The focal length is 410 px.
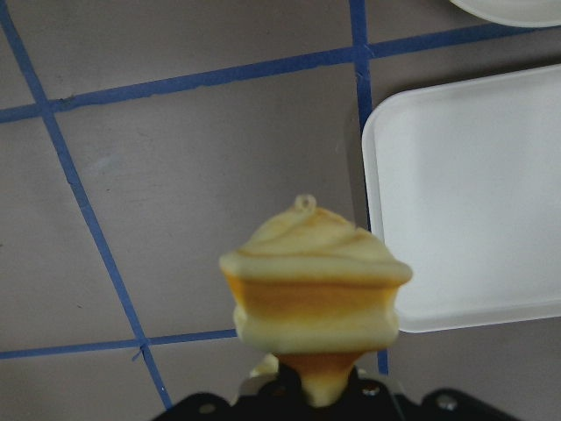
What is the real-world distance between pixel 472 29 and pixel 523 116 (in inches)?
2.95

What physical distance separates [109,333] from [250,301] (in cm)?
35.3

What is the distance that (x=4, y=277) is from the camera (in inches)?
14.99

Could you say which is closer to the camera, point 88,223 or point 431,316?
point 88,223

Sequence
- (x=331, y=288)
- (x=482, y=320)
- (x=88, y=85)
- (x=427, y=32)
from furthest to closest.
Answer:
1. (x=482, y=320)
2. (x=88, y=85)
3. (x=427, y=32)
4. (x=331, y=288)

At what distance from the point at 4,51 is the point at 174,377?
33.8 centimetres

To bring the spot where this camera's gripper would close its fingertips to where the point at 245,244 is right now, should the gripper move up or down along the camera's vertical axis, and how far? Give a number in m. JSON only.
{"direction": "up", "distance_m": 0.049}

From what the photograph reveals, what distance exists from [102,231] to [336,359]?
292 millimetres

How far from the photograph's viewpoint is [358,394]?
111 millimetres

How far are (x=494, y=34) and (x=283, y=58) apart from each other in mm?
143

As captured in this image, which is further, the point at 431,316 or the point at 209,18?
the point at 431,316

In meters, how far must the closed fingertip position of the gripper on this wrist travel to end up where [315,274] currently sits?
0.064

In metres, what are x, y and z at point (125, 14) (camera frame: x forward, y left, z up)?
(0.274, 0.108, 0.131)

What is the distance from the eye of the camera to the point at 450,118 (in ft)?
0.969

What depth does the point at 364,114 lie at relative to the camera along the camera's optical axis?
29.8cm

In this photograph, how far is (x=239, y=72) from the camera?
28.8 centimetres

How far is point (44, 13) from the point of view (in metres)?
0.275

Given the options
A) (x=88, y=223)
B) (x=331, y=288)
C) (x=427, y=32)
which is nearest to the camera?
(x=331, y=288)

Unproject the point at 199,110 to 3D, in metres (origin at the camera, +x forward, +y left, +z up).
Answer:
(0.302, 0.064, 0.072)

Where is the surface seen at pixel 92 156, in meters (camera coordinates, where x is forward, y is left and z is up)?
(0.321, 0.153, 0.041)

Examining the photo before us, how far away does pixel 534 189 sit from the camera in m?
0.318

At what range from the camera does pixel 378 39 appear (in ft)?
0.901

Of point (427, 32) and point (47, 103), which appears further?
point (47, 103)

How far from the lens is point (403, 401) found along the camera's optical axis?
113 millimetres

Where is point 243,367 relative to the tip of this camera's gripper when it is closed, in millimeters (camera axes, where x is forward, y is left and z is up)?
(262, 55, -106)

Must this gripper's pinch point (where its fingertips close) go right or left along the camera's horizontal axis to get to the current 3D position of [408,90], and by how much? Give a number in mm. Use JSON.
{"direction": "right", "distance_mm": 77}

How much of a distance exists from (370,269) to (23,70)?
0.304m
